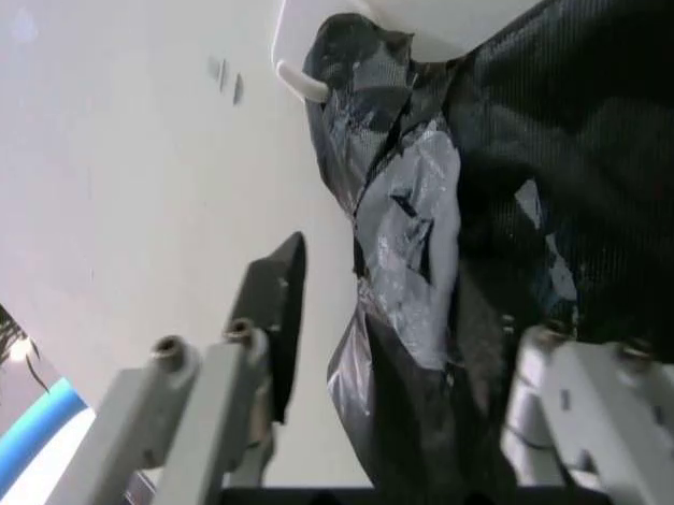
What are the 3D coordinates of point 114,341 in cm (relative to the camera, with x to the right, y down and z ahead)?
(-30.4, 9.1, 46.8)

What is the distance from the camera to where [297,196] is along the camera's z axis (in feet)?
0.665

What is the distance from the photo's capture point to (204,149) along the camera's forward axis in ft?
0.732

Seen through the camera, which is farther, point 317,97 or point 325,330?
point 325,330

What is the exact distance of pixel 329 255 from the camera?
0.205 metres

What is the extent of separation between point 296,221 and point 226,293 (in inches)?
3.86

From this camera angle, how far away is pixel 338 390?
0.202 meters

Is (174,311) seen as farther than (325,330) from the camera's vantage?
Yes

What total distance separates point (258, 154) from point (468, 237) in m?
0.129

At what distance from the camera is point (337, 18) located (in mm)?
149

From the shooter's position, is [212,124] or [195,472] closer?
[195,472]

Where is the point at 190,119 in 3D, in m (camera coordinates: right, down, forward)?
(-0.093, -0.063, 0.219)

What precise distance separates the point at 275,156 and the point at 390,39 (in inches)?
3.34

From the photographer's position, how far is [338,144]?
0.147 m

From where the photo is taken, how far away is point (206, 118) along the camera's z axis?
212 millimetres

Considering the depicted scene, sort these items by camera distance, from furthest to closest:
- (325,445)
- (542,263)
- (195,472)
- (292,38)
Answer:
(325,445), (292,38), (542,263), (195,472)

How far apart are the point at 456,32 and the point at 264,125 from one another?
105 millimetres

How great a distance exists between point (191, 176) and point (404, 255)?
6.93 inches

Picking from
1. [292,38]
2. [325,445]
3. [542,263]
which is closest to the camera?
[542,263]

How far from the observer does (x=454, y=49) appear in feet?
0.485

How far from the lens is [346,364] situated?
0.628 ft

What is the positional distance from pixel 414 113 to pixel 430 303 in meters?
0.055

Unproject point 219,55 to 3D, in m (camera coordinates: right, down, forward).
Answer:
(-0.065, -0.082, 0.191)
